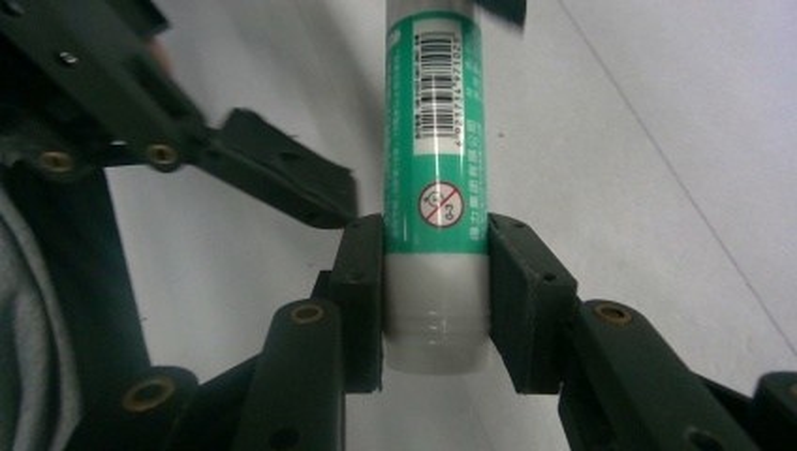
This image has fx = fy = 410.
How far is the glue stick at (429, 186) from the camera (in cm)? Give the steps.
Real span ≈ 1.9 cm
Opposite edges: (386, 186), (484, 186)
Span in the image = 484 - 386 = 98 px
Depth = focal length * real span / span in the image = 410 * 1.9 / 98 = 7.9 cm
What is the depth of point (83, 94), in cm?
7.9
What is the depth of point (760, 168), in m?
0.13
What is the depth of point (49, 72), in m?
0.07
